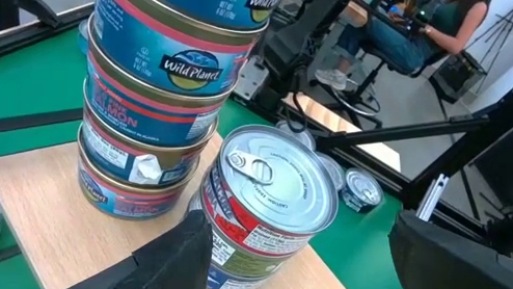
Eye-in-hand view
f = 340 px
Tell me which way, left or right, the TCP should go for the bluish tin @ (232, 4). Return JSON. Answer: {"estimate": "left"}
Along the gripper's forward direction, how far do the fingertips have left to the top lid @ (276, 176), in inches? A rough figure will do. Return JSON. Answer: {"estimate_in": 4}
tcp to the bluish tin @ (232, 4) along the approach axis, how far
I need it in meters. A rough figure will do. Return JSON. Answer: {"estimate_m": 0.06}
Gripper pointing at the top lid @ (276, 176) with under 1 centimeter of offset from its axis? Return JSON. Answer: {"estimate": false}
